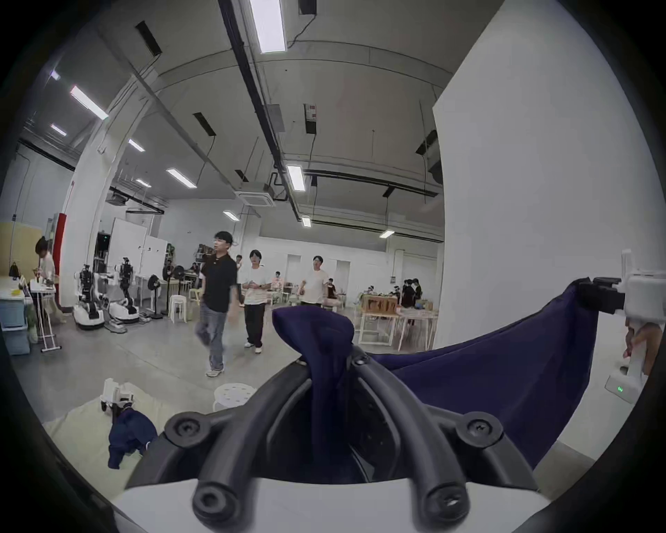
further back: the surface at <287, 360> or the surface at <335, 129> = surface at <335, 129>
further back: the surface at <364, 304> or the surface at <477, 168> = surface at <364, 304>
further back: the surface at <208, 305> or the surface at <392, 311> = surface at <392, 311>
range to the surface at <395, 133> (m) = 4.31
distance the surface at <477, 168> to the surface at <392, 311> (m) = 3.51
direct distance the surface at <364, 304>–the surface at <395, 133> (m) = 4.48
